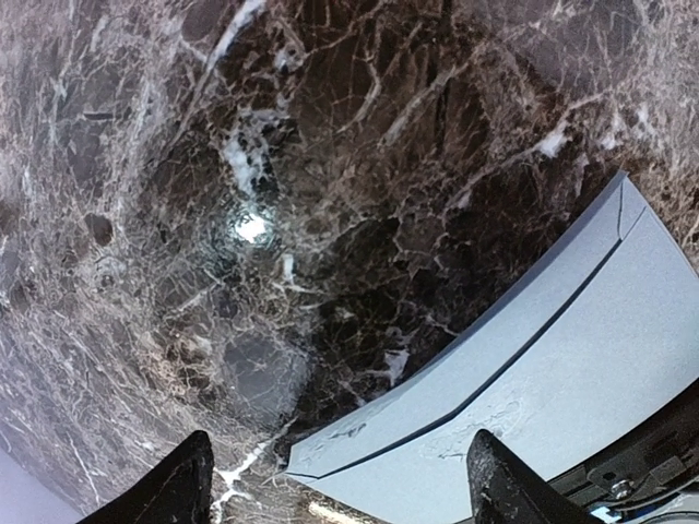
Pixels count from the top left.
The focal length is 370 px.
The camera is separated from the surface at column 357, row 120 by 100 millimeters.
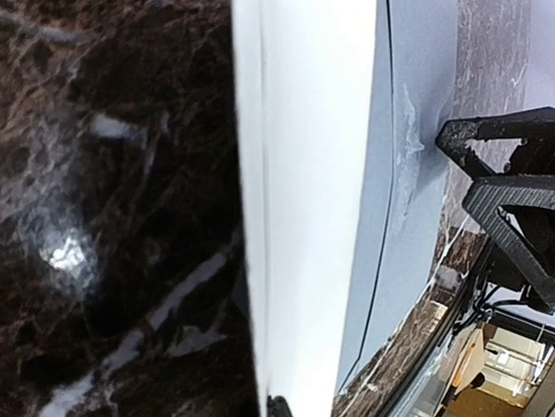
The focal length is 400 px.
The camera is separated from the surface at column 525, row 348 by 4042 millimeters.
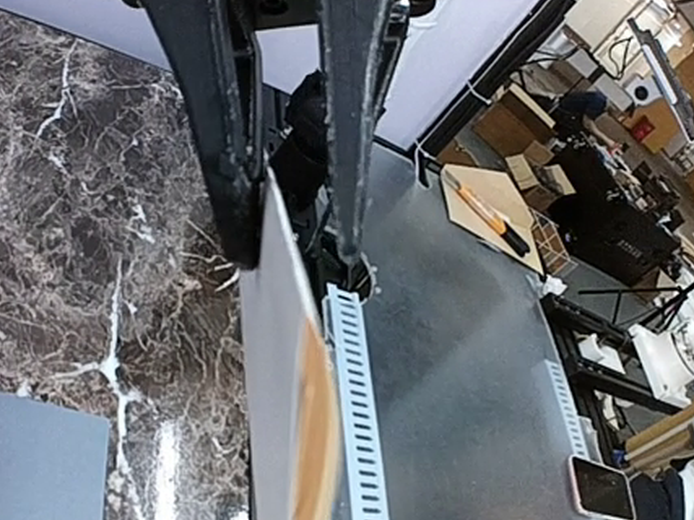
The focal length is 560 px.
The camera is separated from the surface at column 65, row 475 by 295 millimeters.
